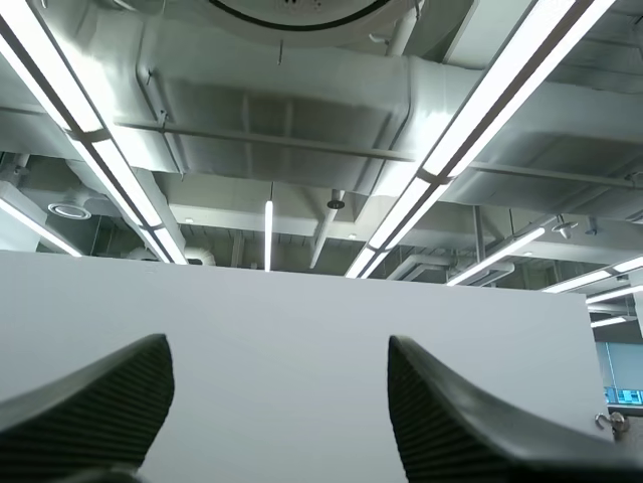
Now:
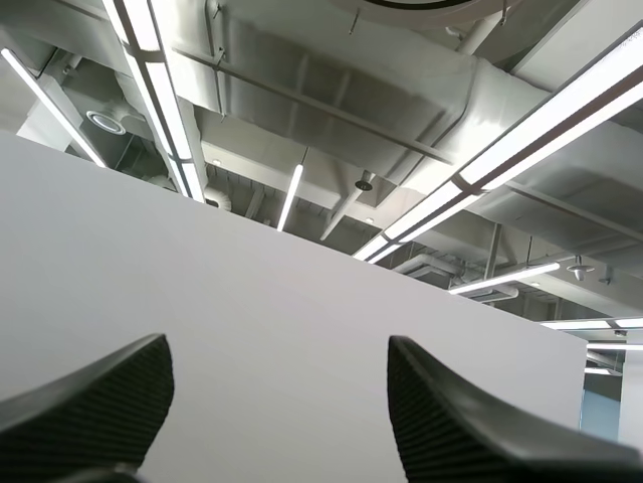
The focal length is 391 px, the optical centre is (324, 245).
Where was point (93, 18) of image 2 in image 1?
[32, 115]
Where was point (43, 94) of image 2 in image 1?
[1, 200]
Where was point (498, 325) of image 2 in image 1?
[492, 304]
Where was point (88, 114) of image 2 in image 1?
[50, 207]
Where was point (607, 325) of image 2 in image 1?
[607, 274]
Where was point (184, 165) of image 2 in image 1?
[156, 232]
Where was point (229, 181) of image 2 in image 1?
[207, 236]
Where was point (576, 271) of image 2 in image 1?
[561, 230]
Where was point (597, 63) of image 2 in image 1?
[517, 32]
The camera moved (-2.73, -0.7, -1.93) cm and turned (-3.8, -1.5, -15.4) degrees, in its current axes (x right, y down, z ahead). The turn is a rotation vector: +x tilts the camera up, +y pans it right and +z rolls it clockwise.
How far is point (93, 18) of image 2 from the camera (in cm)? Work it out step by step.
Same point in image 1: (32, 115)
Lens distortion: small
With the camera's turn undone = (32, 115) rotated by (3.8, 1.5, 15.4) degrees = (88, 15)
Parallax in x = 88 - 93 = -5 px, too small to triangulate
Depth by eye ≈ 214.6 cm
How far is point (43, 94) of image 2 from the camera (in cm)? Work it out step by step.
Same point in image 1: (1, 200)
Lens distortion: small
With the camera's turn undone = (1, 200) rotated by (3.8, 1.5, 15.4) degrees = (39, 92)
Parallax in x = 39 - 43 = -4 px, too small to triangulate
Depth by eye ≈ 307.8 cm
